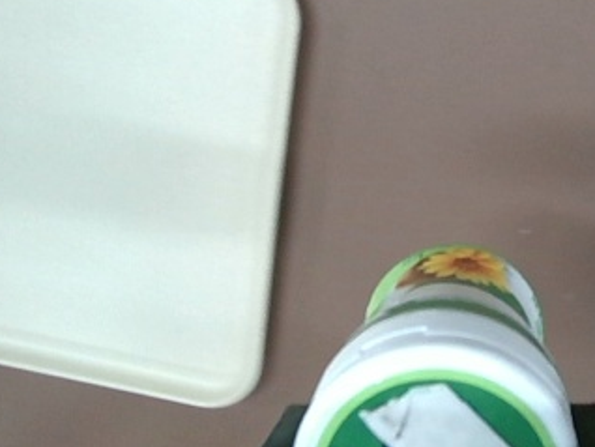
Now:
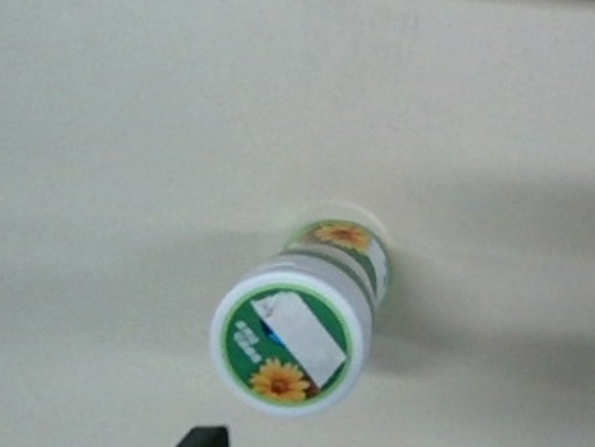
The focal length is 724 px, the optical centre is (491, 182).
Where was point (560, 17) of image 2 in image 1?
out of view
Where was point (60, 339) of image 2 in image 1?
out of view
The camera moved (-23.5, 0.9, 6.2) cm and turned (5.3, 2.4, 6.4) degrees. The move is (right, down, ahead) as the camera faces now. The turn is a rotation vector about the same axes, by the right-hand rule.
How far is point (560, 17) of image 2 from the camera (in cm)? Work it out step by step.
In image 1: out of view, so can't triangulate
Estimated depth ≈ 31.1 cm
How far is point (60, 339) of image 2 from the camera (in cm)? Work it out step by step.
In image 1: out of view, so can't triangulate
Estimated depth ≈ 33.6 cm
